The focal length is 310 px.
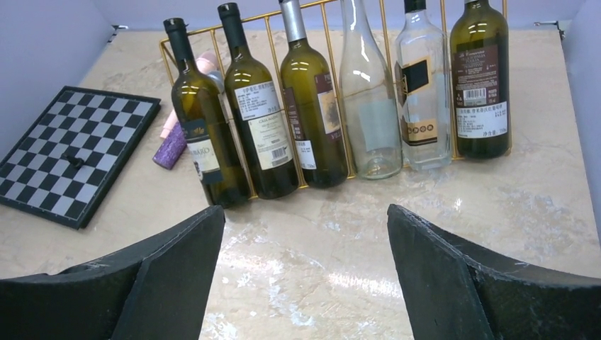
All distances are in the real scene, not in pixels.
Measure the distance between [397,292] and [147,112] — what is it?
24.20 inches

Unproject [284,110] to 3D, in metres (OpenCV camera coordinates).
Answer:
(-0.035, -0.103, 0.496)

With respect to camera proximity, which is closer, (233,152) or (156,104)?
(233,152)

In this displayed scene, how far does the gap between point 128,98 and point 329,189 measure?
52.6 centimetres

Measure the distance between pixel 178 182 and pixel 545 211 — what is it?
2.036 ft

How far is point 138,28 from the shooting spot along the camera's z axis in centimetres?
88.6

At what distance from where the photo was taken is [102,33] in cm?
89.4

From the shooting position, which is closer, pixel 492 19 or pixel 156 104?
pixel 492 19

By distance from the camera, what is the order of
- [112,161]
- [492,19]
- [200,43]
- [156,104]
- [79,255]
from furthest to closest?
[200,43]
[156,104]
[112,161]
[79,255]
[492,19]

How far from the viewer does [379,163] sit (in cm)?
48.1

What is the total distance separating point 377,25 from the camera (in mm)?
707

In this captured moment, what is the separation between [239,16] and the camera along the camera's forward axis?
0.435 m

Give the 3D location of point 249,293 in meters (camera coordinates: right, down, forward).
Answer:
(-0.088, 0.184, 0.473)

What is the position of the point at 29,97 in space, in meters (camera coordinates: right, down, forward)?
(-0.675, -0.188, 0.740)

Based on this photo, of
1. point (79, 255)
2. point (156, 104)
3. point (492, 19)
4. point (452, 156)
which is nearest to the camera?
point (492, 19)

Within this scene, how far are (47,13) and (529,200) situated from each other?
111.4 centimetres

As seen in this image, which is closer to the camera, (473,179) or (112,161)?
(473,179)

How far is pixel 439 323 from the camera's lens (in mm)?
92

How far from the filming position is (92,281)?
0.197 ft

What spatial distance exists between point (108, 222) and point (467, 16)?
693 millimetres

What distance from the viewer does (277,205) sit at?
1.755ft

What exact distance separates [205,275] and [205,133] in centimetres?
36.9

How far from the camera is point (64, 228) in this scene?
59.3 cm
